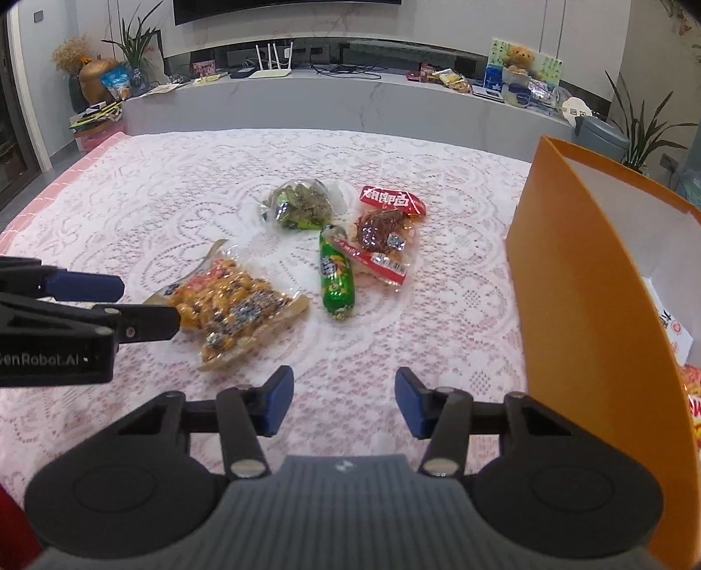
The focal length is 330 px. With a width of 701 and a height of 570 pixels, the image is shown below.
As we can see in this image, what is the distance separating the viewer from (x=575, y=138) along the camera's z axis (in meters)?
1.062

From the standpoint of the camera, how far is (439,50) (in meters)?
1.230

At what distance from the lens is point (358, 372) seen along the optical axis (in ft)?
0.649

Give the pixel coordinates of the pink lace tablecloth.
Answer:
(175,184)

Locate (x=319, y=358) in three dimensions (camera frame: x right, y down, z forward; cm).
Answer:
(-1.7, 3.9, 20.3)

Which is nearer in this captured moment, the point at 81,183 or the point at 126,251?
the point at 126,251

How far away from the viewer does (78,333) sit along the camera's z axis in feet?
0.264

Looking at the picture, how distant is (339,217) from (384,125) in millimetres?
1252

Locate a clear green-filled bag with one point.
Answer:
(302,204)

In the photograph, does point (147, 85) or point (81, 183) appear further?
point (147, 85)

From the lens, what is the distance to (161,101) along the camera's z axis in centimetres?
135.5

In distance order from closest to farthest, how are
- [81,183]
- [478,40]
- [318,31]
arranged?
[81,183]
[478,40]
[318,31]

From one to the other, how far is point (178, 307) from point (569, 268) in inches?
9.68

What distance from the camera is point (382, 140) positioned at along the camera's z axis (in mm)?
440

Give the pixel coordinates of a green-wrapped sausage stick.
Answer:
[335,280]

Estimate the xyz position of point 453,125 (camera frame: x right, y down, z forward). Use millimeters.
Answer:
(471, -753, 1249)

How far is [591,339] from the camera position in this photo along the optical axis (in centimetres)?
12.6

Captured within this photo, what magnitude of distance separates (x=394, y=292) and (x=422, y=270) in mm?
34

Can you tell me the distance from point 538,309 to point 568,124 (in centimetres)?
144.3

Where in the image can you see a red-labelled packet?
(385, 228)

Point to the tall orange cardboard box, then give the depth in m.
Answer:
(582, 280), 0.141 m

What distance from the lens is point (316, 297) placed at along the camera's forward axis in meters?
0.237
